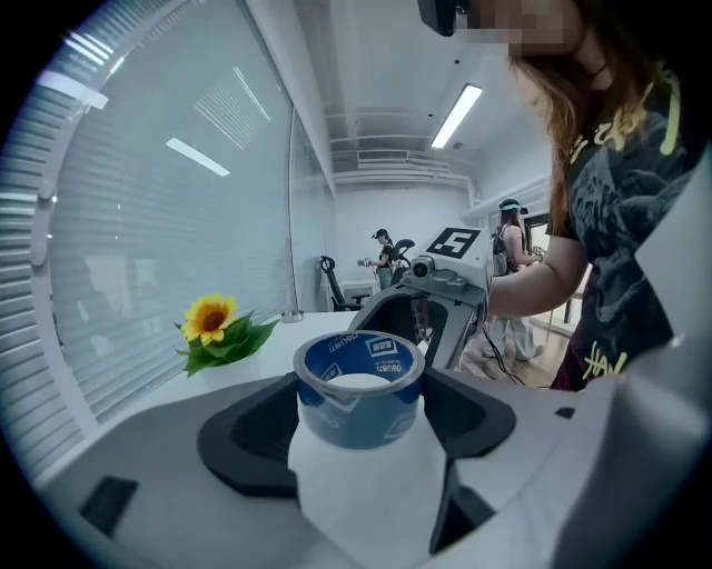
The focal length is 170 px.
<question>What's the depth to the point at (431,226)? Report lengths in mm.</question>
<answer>Roughly 3309 millimeters.</answer>
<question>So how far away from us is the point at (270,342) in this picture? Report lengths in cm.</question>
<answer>46.7 centimeters from the camera.</answer>
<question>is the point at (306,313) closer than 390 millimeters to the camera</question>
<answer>Nope.</answer>
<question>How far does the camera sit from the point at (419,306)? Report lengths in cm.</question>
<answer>That's 19.7 centimeters.</answer>
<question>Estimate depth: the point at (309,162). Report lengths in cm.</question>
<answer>Maybe 148.1 centimeters.</answer>
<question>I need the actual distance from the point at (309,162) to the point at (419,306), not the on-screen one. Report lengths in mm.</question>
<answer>Roughly 1930 millimeters in a straight line.</answer>
